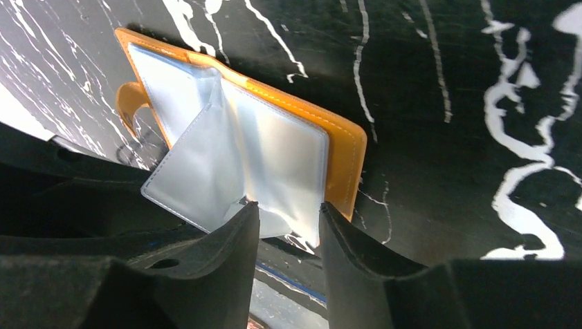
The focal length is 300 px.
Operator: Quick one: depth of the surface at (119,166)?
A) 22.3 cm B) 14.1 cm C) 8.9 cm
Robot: B
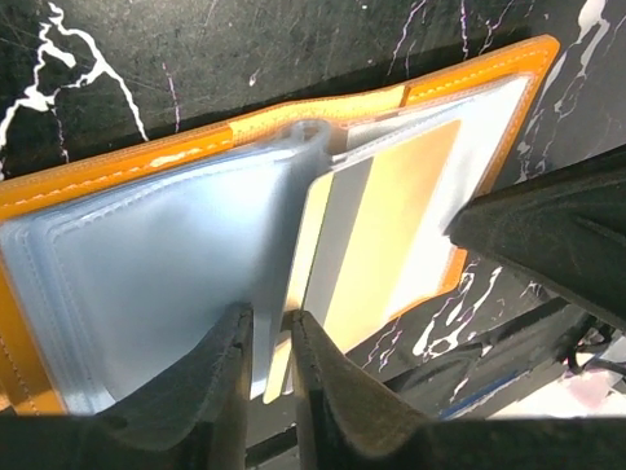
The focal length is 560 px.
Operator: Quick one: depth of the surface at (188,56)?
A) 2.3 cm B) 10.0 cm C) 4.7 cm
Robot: B
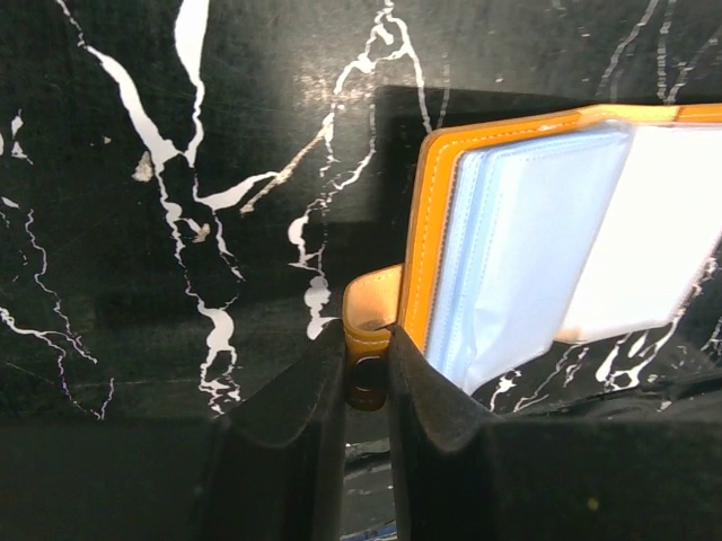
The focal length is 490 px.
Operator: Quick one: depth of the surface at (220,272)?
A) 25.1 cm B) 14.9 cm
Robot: B
